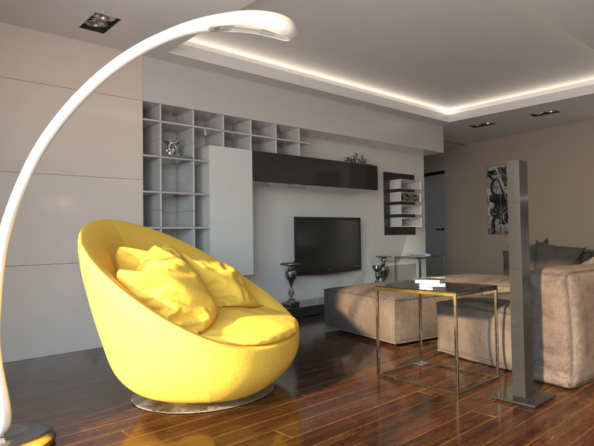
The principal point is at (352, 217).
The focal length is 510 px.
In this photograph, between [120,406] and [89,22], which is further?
[89,22]

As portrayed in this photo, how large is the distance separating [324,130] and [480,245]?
429 centimetres

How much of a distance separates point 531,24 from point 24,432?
4.54 metres

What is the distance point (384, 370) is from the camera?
3.32m

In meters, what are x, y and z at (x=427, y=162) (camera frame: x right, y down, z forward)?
(1.49, -1.09, 10.15)

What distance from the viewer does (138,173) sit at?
4.44 m

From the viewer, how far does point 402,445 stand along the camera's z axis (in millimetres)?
2147

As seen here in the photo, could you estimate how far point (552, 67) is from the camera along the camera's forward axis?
5.61m

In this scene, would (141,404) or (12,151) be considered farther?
(12,151)

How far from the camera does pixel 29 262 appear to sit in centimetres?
384

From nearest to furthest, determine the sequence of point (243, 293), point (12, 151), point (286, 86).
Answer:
point (243, 293), point (12, 151), point (286, 86)

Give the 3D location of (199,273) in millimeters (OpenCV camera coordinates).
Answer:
(-958, 349, 3187)

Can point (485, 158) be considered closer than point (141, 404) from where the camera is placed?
No

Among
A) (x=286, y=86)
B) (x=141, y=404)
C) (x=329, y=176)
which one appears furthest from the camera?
(x=329, y=176)

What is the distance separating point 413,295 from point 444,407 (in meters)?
1.57

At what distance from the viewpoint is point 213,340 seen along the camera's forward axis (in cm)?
233

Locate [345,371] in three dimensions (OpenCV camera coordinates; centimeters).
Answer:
(-5, 100, 331)

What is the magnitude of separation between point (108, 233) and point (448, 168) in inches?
298

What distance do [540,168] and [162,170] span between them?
5.75 meters

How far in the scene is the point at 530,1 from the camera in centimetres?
358

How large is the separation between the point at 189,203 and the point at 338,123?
2.16 meters

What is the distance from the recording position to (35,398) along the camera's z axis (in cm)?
287

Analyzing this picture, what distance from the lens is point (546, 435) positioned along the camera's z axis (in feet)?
7.28
